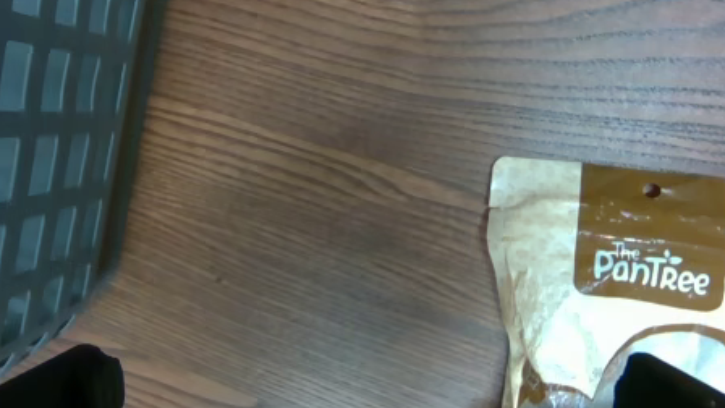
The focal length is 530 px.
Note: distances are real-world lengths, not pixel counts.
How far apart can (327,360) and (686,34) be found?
0.850 ft

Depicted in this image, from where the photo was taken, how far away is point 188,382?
33.5cm

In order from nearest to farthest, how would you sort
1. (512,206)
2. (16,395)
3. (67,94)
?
(16,395), (67,94), (512,206)

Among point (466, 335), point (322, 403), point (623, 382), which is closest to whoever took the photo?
point (623, 382)

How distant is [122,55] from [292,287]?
0.15m

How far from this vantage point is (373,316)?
305mm

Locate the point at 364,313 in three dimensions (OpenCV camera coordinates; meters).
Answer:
(0.001, 0.063, 0.306)

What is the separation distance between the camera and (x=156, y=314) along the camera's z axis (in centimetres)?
33.3

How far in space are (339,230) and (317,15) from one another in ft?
0.40

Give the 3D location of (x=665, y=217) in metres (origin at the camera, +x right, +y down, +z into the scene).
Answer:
(0.147, 0.007, 0.253)

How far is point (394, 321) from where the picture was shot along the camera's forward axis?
30.3 centimetres

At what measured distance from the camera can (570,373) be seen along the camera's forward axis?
0.828 feet

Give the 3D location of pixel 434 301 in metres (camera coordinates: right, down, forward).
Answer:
(0.040, 0.055, 0.297)

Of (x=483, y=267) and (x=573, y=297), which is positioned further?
(x=483, y=267)

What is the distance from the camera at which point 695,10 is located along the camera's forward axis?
252mm

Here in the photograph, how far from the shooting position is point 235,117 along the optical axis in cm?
30.5

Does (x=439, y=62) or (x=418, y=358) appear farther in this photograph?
(x=418, y=358)

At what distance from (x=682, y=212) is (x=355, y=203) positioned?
16.5cm

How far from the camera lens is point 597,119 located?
10.52 inches

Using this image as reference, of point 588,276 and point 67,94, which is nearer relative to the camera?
point 67,94

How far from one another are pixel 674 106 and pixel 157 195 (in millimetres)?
291

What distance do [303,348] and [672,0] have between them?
27.2cm

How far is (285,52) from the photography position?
0.29 m
